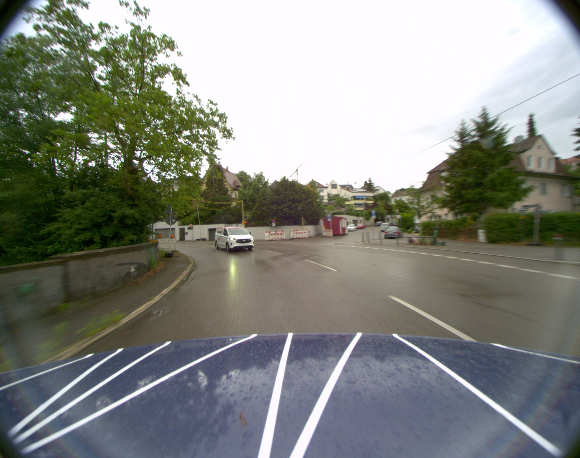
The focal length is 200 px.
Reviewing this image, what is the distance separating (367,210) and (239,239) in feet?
195

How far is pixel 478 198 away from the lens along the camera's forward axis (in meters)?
19.3

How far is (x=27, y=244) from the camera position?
1213 cm

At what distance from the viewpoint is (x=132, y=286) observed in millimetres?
6002

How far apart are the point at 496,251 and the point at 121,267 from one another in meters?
16.5

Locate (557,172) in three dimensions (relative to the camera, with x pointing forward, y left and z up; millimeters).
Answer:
(24516, -32034, 7013)

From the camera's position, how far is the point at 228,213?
118 ft

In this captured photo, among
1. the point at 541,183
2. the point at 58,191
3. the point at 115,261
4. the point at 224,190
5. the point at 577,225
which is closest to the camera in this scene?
the point at 115,261

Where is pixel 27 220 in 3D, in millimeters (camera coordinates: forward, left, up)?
(12663, 16371, 687)

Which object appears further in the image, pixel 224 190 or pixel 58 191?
pixel 224 190

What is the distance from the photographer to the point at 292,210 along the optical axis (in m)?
29.7

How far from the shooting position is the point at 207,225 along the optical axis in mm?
34764

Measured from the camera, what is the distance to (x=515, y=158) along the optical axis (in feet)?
61.8

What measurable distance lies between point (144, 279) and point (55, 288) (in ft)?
11.0

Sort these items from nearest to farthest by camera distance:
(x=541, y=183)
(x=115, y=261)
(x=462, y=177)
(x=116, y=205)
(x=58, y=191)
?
(x=115, y=261) → (x=116, y=205) → (x=58, y=191) → (x=462, y=177) → (x=541, y=183)

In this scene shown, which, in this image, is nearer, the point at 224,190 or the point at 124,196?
the point at 124,196

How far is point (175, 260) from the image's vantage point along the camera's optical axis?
1162 centimetres

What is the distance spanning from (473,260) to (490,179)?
14993 mm

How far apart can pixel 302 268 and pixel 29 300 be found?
7.08 meters

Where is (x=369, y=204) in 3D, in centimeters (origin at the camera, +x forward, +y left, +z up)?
(7264, -2809, 954)

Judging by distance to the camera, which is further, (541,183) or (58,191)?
(541,183)

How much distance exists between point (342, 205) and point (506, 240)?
6238 centimetres

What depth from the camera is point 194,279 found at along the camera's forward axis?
772 centimetres
